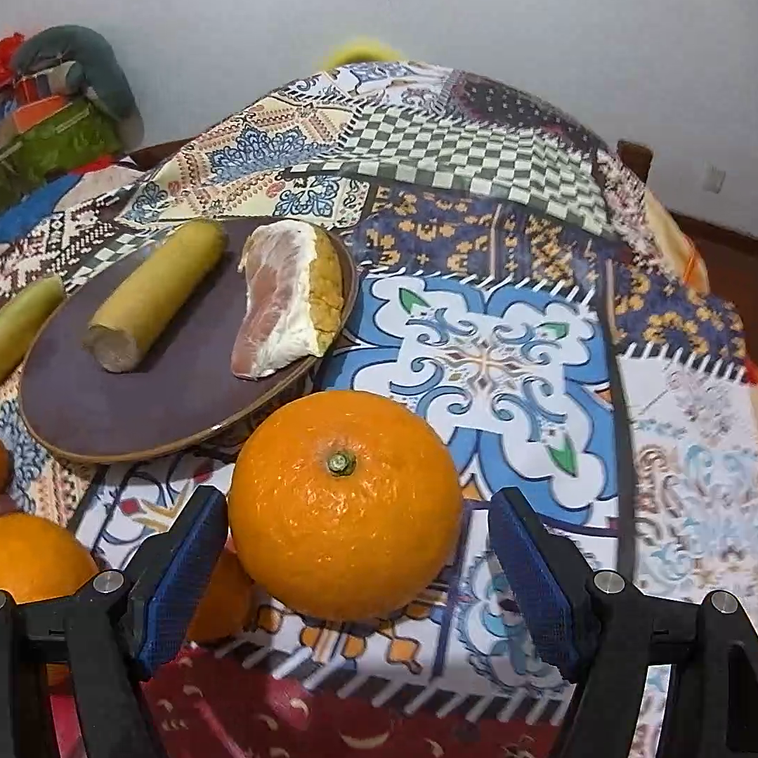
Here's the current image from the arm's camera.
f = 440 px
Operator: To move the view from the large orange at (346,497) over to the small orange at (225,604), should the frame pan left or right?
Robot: left
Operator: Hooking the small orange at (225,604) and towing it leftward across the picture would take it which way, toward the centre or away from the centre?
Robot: away from the centre
